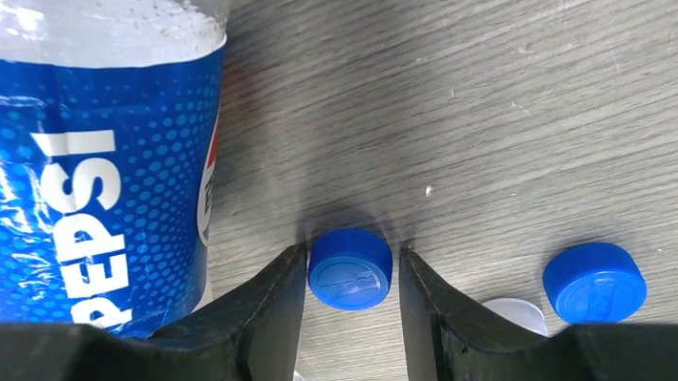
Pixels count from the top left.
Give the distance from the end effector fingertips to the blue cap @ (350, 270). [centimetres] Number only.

1.0

